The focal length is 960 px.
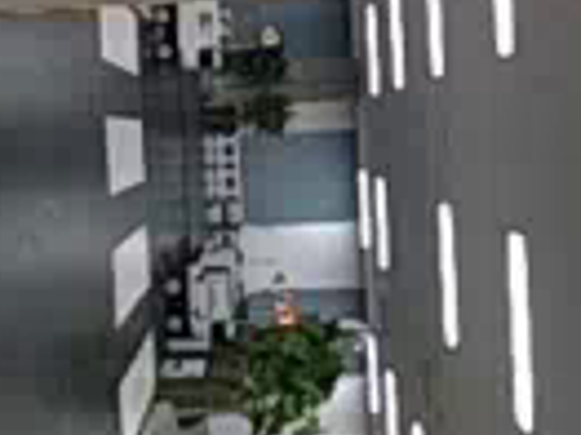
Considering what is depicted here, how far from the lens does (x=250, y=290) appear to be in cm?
930.9

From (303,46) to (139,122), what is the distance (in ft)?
6.553

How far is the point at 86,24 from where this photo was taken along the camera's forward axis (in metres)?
5.950

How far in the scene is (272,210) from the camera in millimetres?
9276

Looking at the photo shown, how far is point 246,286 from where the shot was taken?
30.610 ft

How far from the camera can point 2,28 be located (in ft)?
12.958

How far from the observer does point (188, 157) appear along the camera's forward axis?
9129 millimetres

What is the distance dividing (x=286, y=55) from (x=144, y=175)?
190.3 centimetres

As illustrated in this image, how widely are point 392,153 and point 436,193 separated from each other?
1.646 ft

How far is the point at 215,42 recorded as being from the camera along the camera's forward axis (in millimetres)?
8671

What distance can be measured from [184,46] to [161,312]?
2497 mm

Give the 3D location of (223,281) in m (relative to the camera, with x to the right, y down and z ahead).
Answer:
(-0.656, 0.590, 9.139)

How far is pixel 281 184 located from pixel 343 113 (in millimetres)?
891

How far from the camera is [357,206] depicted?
30.257ft

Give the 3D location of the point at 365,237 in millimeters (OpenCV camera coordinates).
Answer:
(661, 165, 9184)

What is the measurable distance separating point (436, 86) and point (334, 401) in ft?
10.184

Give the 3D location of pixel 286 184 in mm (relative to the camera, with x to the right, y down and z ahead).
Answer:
(-74, -331, 9245)

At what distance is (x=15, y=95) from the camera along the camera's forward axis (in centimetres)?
415.1
